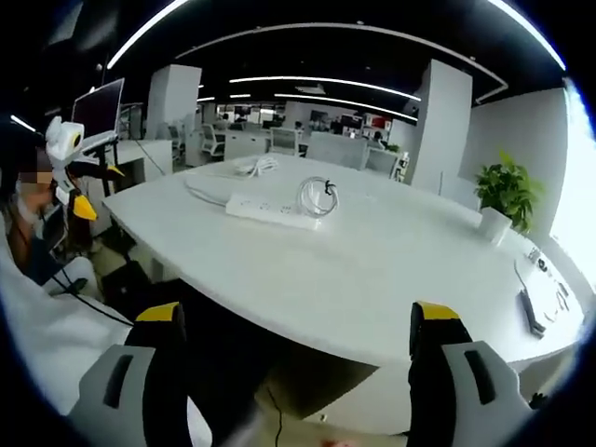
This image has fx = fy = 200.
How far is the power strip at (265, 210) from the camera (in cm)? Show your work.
Physical span ≈ 20.1 cm
Endpoints: (227, 203), (319, 220)
Apparent span = √((319 - 227)² + (220 - 203)²) = 94 px
Depth = focal length · physical span / apparent span = 200 · 20.1 / 94 = 42.8 cm
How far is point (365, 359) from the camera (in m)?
0.172
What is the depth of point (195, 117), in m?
3.273
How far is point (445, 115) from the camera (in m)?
1.842
